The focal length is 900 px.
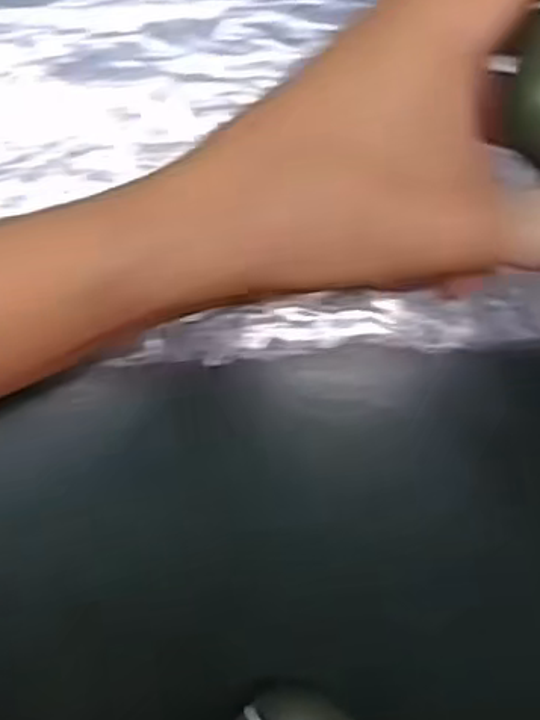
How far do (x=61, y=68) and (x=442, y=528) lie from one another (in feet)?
1.143

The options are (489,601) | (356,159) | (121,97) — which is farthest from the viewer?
(489,601)

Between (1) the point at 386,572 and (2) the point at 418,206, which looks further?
(1) the point at 386,572

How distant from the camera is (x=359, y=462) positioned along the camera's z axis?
530 millimetres

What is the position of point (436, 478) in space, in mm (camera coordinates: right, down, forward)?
(95, 69, 519)

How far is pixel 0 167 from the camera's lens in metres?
0.262

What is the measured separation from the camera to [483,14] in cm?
19.0

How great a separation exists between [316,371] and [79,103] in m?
0.292

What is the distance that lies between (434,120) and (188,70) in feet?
0.352

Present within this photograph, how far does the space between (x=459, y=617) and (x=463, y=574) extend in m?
0.025

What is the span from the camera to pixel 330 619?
53.0 cm

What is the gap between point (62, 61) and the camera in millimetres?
264

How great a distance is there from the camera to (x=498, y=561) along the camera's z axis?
0.503 metres

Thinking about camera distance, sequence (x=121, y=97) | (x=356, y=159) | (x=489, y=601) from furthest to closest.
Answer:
(x=489, y=601) > (x=121, y=97) > (x=356, y=159)

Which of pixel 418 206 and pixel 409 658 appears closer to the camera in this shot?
pixel 418 206

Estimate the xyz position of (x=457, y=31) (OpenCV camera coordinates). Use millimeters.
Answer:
(36, -64, 188)

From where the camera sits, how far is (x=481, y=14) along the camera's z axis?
19.0 centimetres

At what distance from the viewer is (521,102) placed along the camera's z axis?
0.664 ft

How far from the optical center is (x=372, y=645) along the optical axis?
20.60 inches

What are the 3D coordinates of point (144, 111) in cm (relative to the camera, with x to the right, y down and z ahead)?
(-3.7, -7.1, 26.8)

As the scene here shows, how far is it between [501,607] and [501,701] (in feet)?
0.168

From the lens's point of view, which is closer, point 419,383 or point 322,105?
point 322,105

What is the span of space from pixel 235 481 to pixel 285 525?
0.040 m
